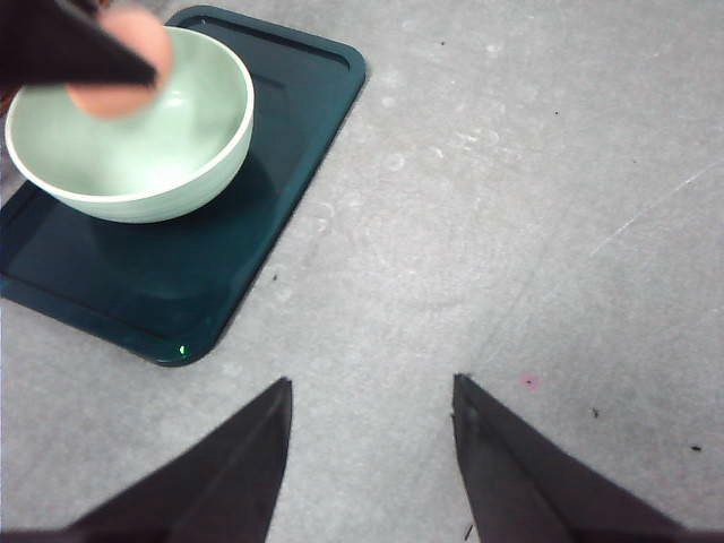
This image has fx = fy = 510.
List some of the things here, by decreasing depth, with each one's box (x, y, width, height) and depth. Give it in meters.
- light green bowl: [6, 27, 249, 196], 0.338 m
- dark green tray: [0, 7, 365, 358], 0.298 m

